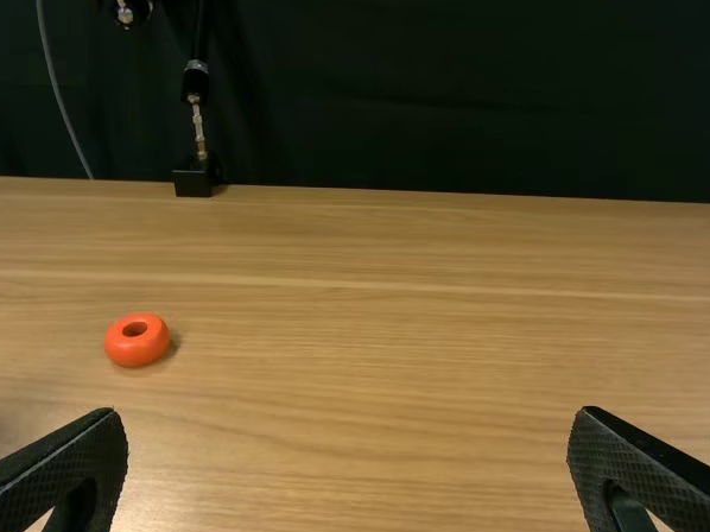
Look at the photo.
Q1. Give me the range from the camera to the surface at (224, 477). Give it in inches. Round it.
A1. 10

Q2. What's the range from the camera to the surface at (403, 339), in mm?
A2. 356

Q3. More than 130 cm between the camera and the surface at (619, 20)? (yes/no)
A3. no

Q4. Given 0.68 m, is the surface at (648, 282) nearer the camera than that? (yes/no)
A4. yes

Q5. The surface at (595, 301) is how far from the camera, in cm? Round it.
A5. 41

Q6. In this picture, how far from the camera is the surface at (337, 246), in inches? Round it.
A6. 19

